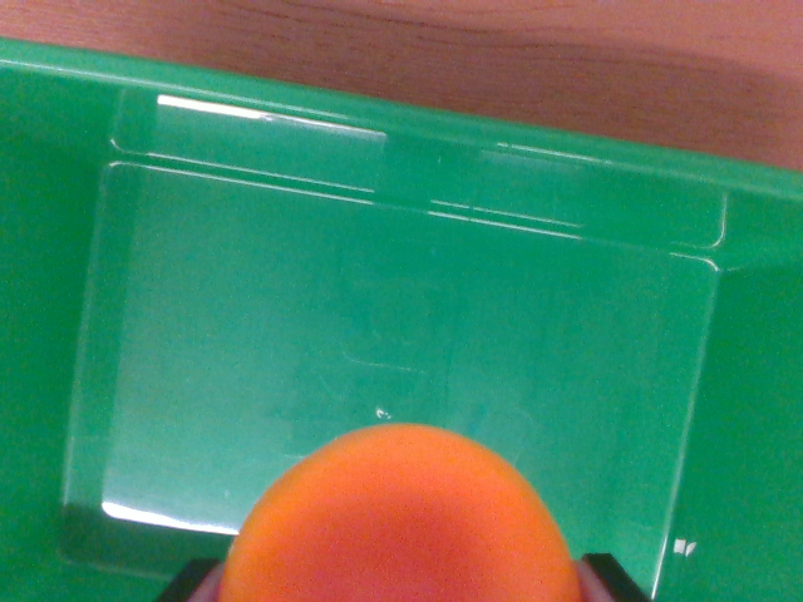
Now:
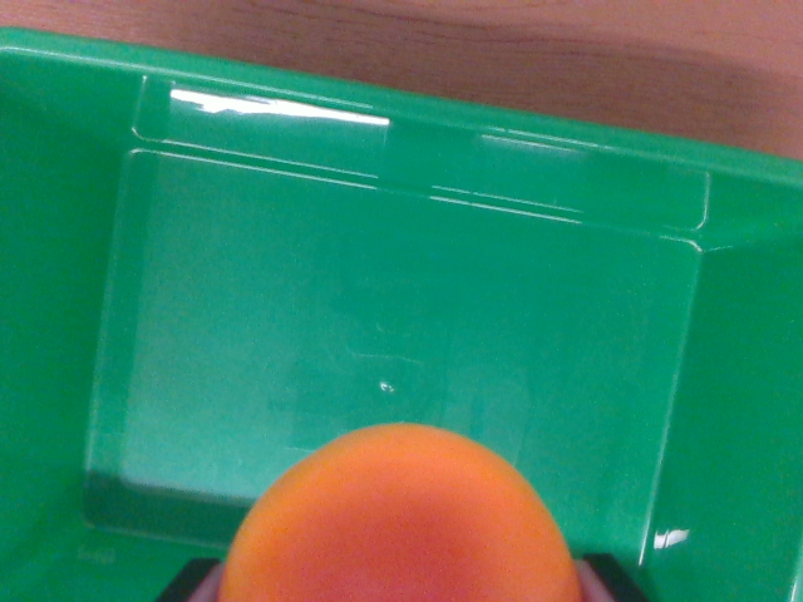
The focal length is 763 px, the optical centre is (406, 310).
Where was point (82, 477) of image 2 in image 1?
[59, 509]
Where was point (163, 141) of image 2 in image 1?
[145, 153]
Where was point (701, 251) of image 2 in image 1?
[719, 270]
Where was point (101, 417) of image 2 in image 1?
[81, 443]
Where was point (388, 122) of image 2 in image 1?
[385, 136]
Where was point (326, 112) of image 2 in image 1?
[320, 125]
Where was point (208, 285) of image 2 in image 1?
[195, 304]
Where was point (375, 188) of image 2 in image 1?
[372, 203]
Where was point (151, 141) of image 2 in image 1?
[131, 153]
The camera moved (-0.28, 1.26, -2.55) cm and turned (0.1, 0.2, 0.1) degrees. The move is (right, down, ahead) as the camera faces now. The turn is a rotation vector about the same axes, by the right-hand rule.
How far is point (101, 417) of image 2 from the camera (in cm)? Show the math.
Same point in image 1: (81, 443)
Lens distortion: small
Corrected for the turn = (81, 443) rotated by (-0.1, -0.2, -0.1) degrees = (78, 445)
Parallax in y = 445 - 417 = 28 px
Pixels from centre = 445 - 310 = 135 px
Depth = (focal length * move down - pixels from centre * move ahead) / parallax = (763 * 1.26 - 135 * (-2.55)) / 28 = (961.38 - (-344.25)) / 28 = 1305.63 / 28 = 46.6 cm
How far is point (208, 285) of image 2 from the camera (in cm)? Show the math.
Same point in image 1: (195, 304)
Lens distortion: small
Corrected for the turn = (195, 304) rotated by (-0.1, -0.2, -0.1) degrees = (192, 306)
Parallax in y = 306 - 285 = 21 px
Pixels from centre = 306 - 310 = -4 px
Depth = (focal length * move down - pixels from centre * move ahead) / parallax = (763 * 1.26 - (-4) * (-2.55)) / 21 = (961.38 - 10.2) / 21 = 951.18 / 21 = 45.3 cm
